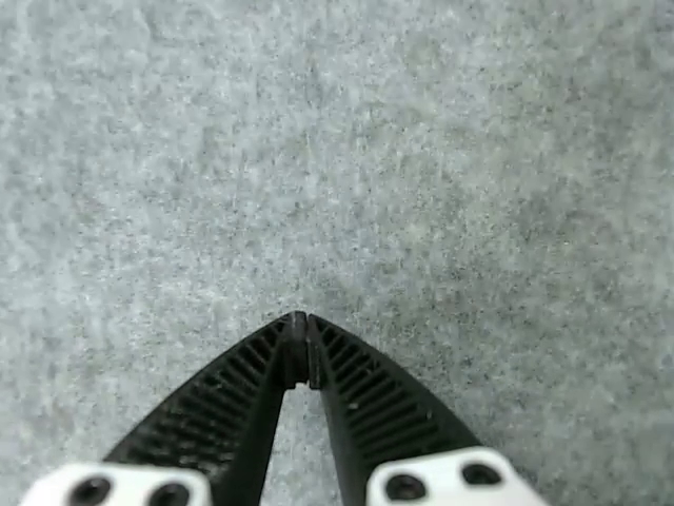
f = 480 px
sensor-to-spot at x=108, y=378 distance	14.0cm.
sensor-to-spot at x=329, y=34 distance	14.1cm.
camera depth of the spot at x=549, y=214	13.0cm.
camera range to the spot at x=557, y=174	13.1cm.
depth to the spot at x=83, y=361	14.1cm.
